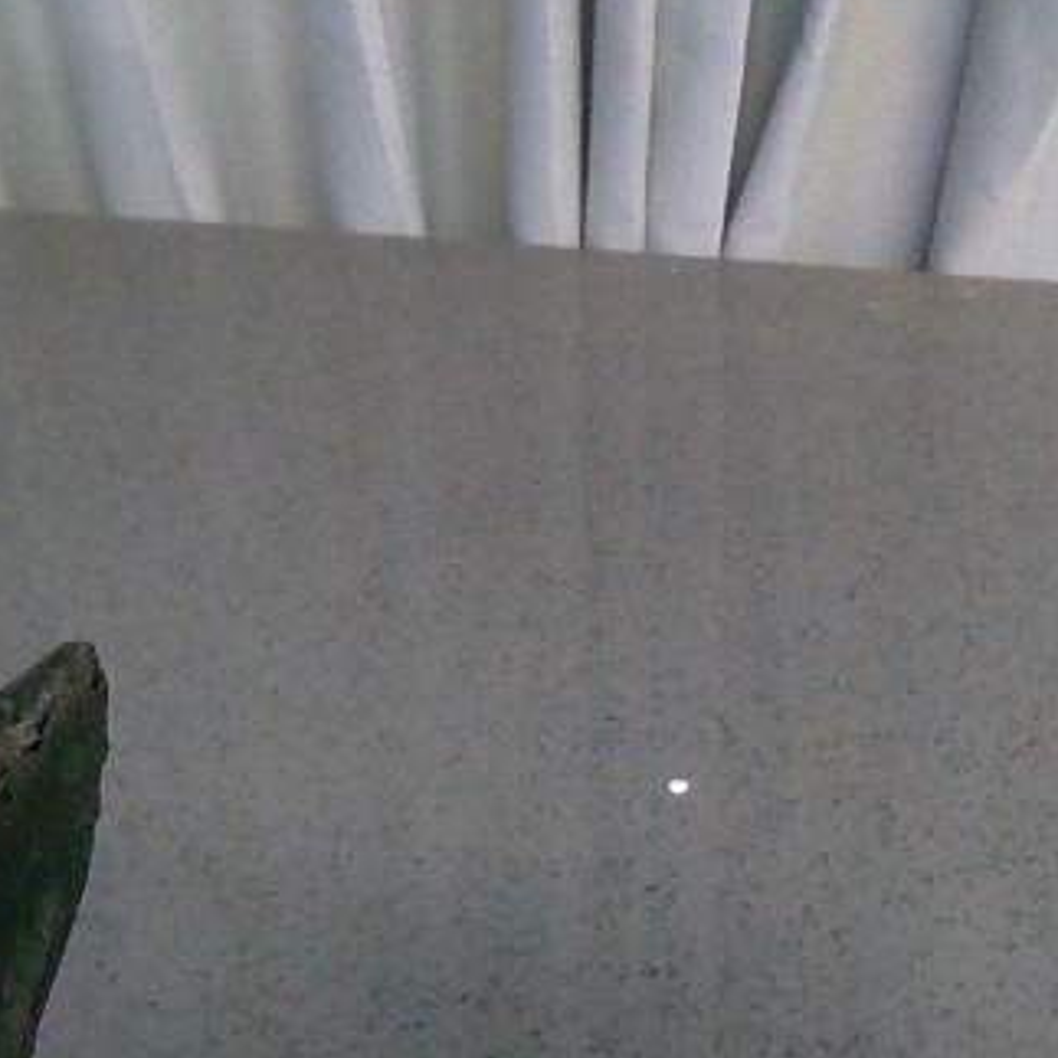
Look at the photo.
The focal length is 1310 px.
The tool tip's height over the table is 227 mm.
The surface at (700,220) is 22 mm above the table.
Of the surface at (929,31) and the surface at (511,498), the surface at (511,498) is lower.
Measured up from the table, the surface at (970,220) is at 32 mm.
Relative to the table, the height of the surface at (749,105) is 83 mm.
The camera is 299 mm above the table.
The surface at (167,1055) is 0 mm above the table.
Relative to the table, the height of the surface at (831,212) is 25 mm.
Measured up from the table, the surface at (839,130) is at 70 mm.
